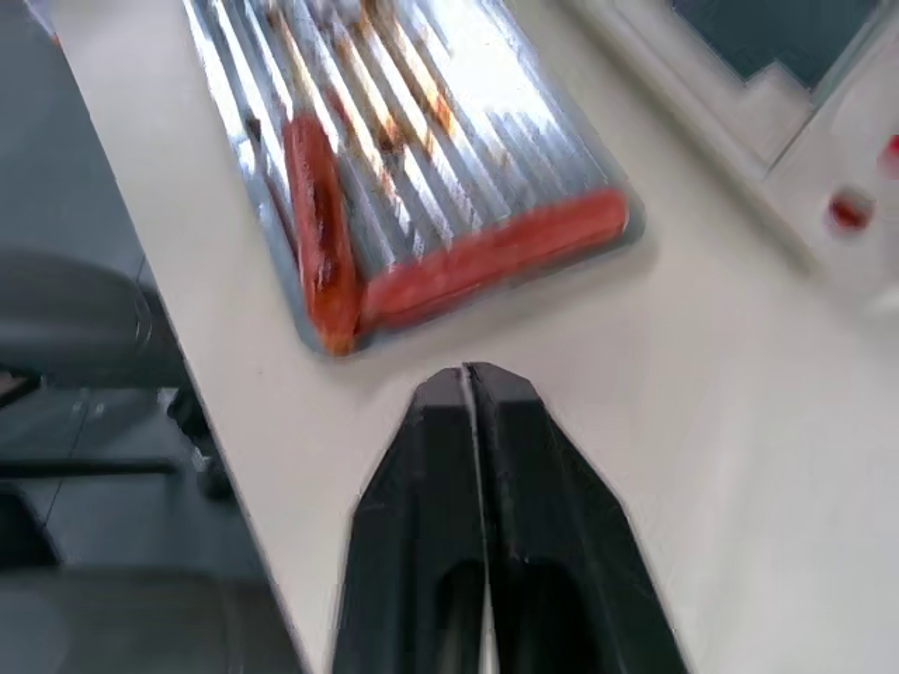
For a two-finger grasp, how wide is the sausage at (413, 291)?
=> The real width of the sausage at (413, 291) is roughly 0.022 m.
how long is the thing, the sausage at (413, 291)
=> The longest visible dimension of the sausage at (413, 291) is 0.124 m.
